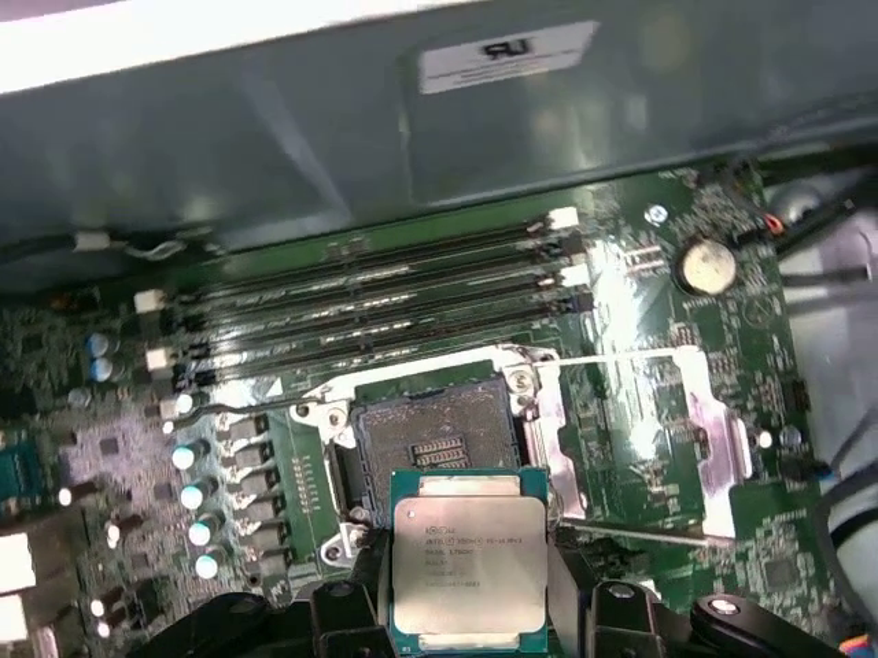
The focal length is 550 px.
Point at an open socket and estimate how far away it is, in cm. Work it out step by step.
Position in the image: (428, 444)
Opposite edges: (341, 471), (509, 397)
Span in pixels = √((509 − 341)² + (471 − 397)²) = 184 px
Real span ≈ 6.9 cm
Distance from the camera = focal length × real span ÷ span in pixels = 550 × 6.9 ÷ 184 = 20.6 cm
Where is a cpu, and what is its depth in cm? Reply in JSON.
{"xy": [469, 565], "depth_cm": 15.2}
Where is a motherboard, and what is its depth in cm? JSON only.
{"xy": [139, 454], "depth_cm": 20.5}
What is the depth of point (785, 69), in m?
0.131
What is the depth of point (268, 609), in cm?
10.2
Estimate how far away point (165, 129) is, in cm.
9.9
